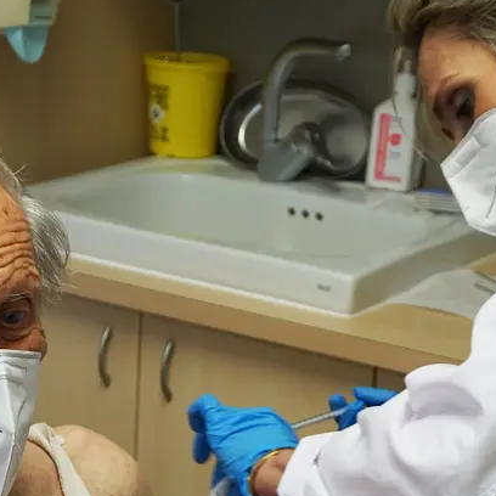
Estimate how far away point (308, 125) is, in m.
2.744
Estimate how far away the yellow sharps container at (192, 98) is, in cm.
281.6
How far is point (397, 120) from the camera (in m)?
2.641
